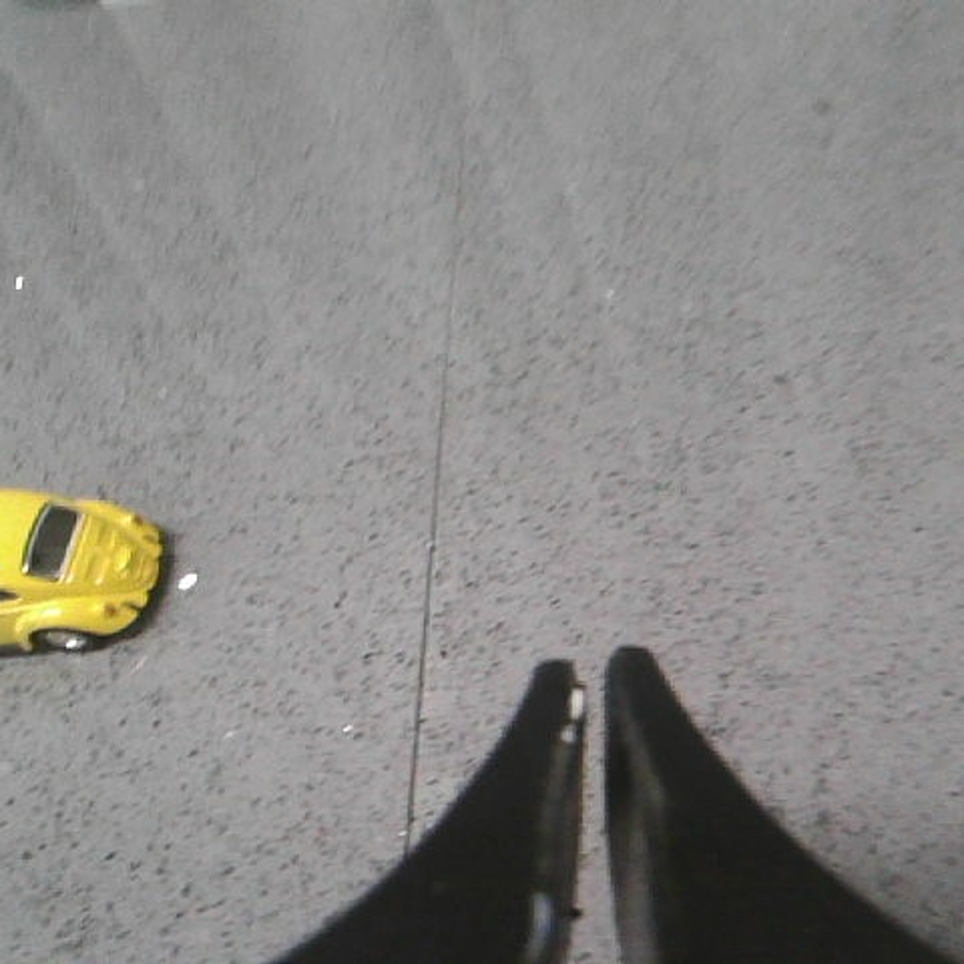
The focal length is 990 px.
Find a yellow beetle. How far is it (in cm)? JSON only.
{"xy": [57, 573], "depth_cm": 29.9}
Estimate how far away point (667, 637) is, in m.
0.29
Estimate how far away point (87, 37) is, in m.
0.57
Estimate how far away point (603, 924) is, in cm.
25.0
